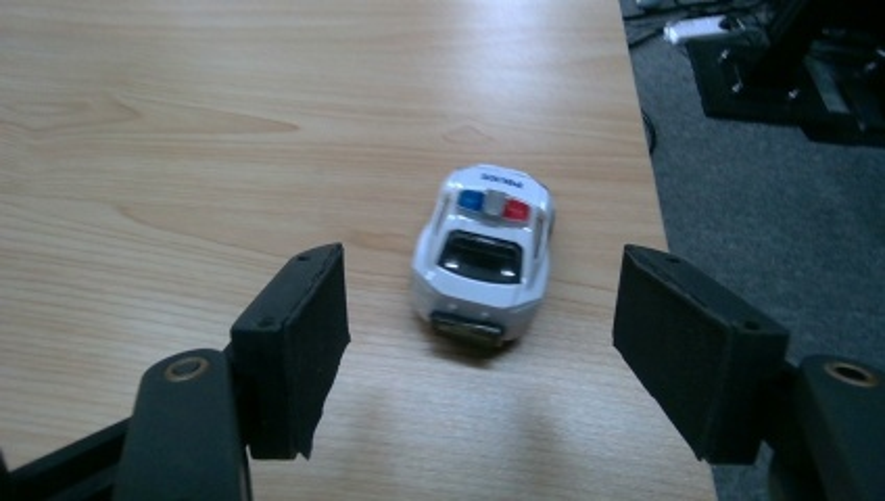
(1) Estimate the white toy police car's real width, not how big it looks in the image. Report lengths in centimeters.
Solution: 4.0 centimeters.
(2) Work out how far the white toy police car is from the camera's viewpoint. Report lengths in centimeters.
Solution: 12.9 centimeters.
